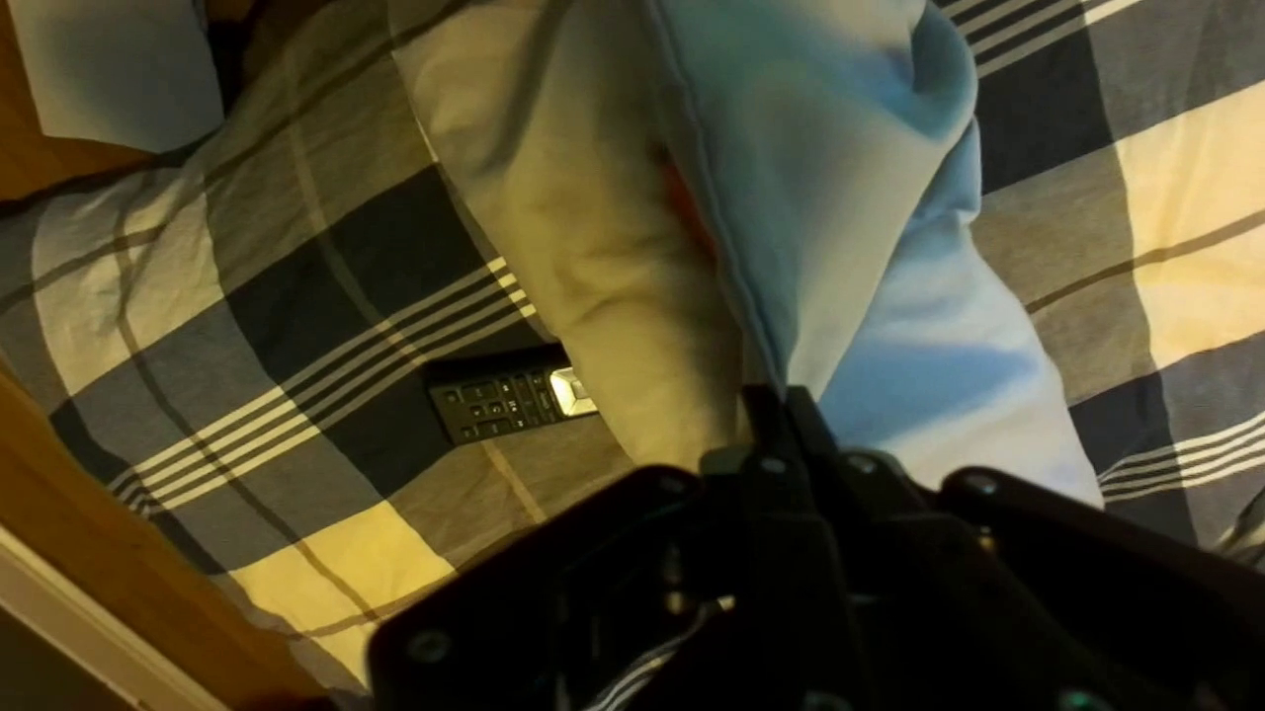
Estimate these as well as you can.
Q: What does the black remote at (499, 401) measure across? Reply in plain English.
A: 1.9 in, roughly.
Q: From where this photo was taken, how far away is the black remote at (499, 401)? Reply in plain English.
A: Close to 16.7 in.
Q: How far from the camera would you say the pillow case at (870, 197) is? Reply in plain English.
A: I'd estimate 7.0 in.
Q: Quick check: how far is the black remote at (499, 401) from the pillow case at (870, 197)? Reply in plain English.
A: The distance is about 11.4 in.
